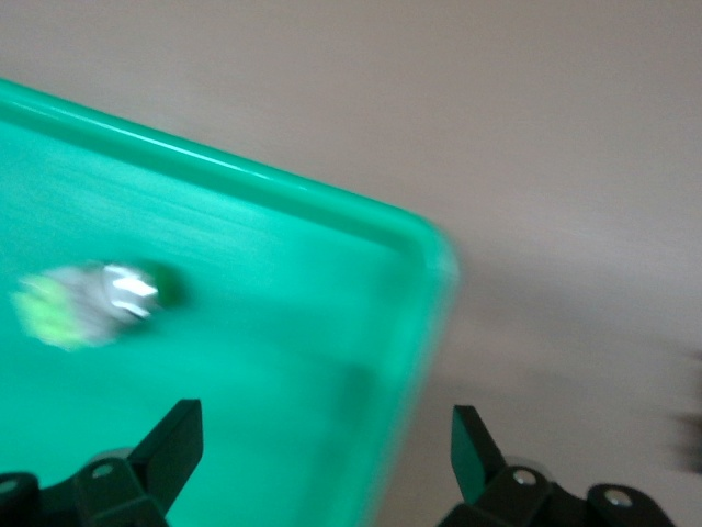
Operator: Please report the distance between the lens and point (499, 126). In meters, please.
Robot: Close to 0.231 m.
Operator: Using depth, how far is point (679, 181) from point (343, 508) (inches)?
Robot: Best guess: 10.3 in.
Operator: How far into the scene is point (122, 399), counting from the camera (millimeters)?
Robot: 246 mm or so.
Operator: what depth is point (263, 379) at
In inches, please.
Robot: 9.7 in from the camera.
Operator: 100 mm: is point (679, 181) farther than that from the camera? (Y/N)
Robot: Y
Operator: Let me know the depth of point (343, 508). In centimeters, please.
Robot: Its depth is about 23.6 cm.
